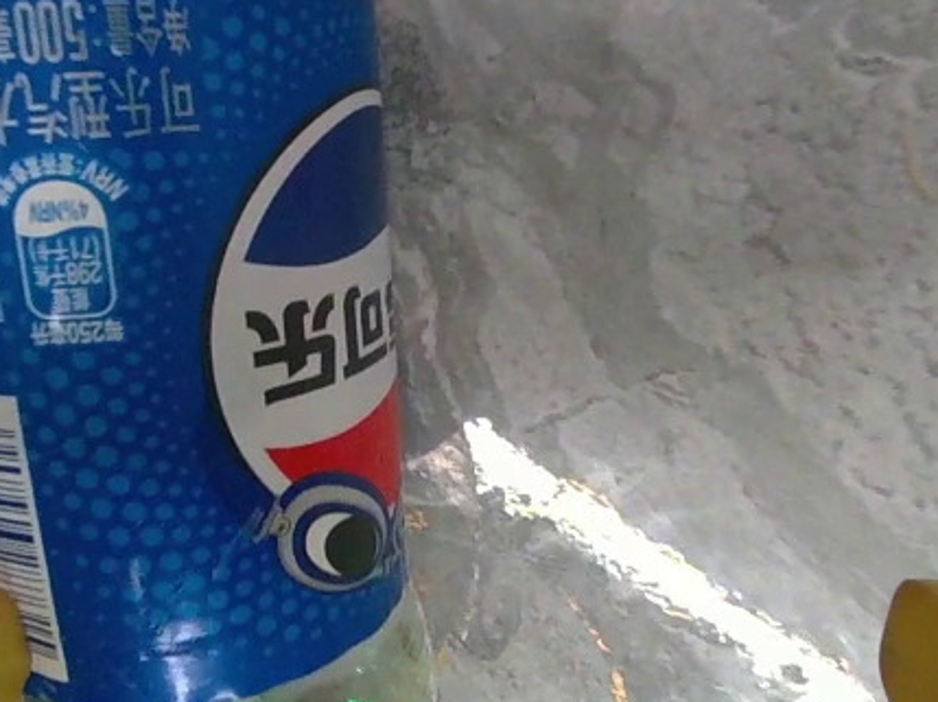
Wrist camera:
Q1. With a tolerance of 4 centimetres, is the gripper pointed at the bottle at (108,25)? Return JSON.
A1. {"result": false}

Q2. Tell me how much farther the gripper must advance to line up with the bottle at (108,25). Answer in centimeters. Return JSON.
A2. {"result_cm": 1.1}

